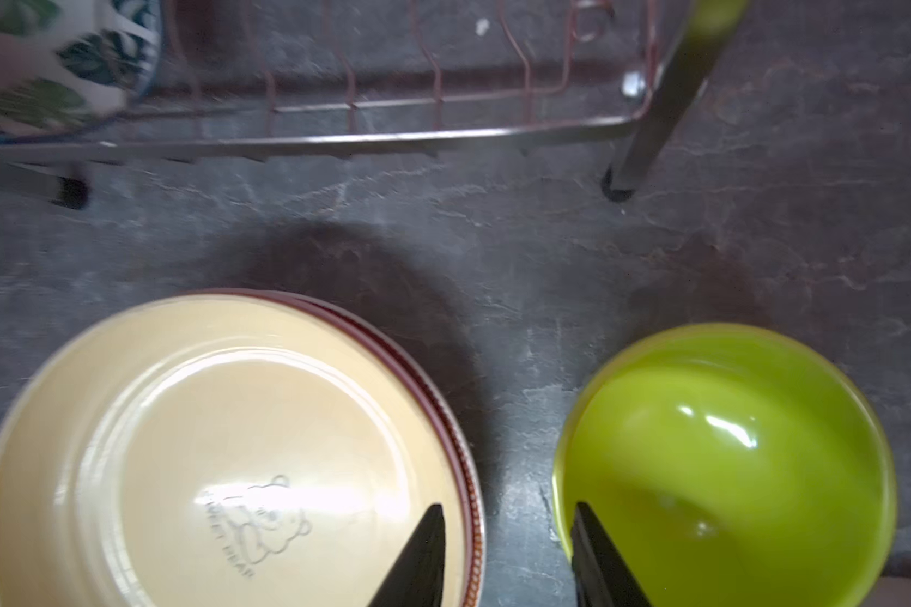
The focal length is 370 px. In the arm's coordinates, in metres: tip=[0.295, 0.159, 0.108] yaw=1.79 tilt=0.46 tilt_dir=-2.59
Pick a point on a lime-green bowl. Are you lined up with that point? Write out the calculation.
Lime-green bowl: at (725, 453)
Spot straight below the gripper: (528, 415)
Error right in the image ~ 0.085 m
Error up in the image ~ -0.005 m
Image right, in the arm's axes = (cos(yaw), sin(yaw)) = (cos(1.79), sin(1.79)) = (-0.217, 0.976)
Image up, in the arm's axes = (-sin(yaw), cos(yaw)) = (-0.976, -0.217)
Move = error right * image right + error up * image up = 0.085 * (-0.217, 0.976) + (-0.005) * (-0.976, -0.217) = (-0.014, 0.084) m
New position = tip + move = (0.295, 0.159) + (-0.014, 0.084) = (0.281, 0.243) m
Distance to move = sqrt((-0.014)**2 + 0.084**2) = 0.085 m
Lined up (within 0.02 m)? 0.085 >= 0.02, so no
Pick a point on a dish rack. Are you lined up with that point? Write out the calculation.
Dish rack: at (569, 71)
Spot straight below the gripper: (528, 415)
Error right in the image ~ 0.021 m
Error up in the image ~ 0.161 m
Image right, in the arm's axes = (cos(yaw), sin(yaw)) = (cos(1.79), sin(1.79)) = (-0.217, 0.976)
Image up, in the arm's axes = (-sin(yaw), cos(yaw)) = (-0.976, -0.217)
Move = error right * image right + error up * image up = 0.021 * (-0.217, 0.976) + 0.161 * (-0.976, -0.217) = (-0.162, -0.014) m
New position = tip + move = (0.295, 0.159) + (-0.162, -0.014) = (0.133, 0.145) m
Distance to move = sqrt((-0.162)**2 + (-0.014)**2) = 0.163 m
Lined up (within 0.02 m)? 0.163 >= 0.02, so no
